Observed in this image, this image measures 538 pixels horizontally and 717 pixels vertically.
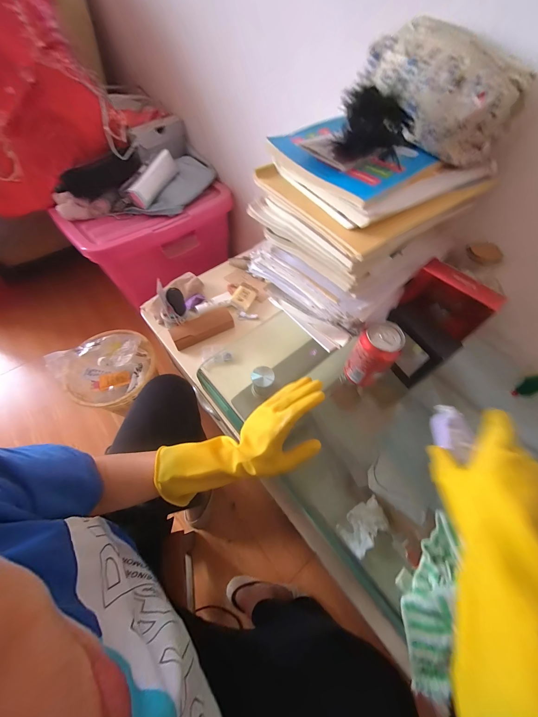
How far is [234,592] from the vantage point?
0.642 meters

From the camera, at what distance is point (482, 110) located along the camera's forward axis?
0.982 ft

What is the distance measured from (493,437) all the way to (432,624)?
224 mm

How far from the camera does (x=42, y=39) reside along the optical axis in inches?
28.11

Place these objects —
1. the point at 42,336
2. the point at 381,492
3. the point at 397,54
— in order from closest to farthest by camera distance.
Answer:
the point at 397,54 → the point at 381,492 → the point at 42,336

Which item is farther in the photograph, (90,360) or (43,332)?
(43,332)

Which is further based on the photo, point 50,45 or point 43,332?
point 43,332

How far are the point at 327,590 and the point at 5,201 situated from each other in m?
1.481

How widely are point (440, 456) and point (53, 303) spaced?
1.598 m

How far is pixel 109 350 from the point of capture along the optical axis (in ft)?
2.677

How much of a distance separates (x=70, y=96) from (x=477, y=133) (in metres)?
1.101

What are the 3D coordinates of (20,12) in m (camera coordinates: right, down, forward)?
(-0.683, -0.950, 0.724)

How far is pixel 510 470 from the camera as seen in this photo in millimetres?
257

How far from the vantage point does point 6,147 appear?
767mm

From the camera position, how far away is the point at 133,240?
765 millimetres

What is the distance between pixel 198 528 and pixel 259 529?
174 millimetres

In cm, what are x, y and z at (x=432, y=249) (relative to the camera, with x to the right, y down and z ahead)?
(28.7, -19.1, 46.4)

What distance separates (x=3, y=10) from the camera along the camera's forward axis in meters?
0.727

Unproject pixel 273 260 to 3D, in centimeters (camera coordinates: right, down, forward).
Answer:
(0.8, -16.4, 44.0)

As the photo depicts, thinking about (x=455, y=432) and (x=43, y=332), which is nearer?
(x=455, y=432)

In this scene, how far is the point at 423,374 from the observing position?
16.73 inches

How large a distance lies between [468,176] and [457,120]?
81 mm

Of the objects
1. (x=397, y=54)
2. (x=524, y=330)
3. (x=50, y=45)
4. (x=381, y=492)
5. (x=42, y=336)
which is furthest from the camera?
(x=42, y=336)
